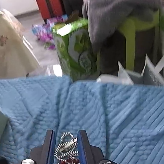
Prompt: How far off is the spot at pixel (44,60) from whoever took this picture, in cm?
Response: 116.0cm.

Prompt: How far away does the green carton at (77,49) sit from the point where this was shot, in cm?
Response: 77.7cm.

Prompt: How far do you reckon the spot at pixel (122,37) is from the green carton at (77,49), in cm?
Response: 24.0cm.

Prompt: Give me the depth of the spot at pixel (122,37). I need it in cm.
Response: 68.2cm.

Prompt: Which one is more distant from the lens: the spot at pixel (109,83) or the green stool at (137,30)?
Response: The green stool at (137,30).

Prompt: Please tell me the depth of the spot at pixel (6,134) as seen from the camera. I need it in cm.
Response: 28.6cm.

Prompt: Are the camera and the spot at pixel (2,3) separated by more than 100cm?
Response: Yes.

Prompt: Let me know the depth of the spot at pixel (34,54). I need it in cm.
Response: 123.9cm.

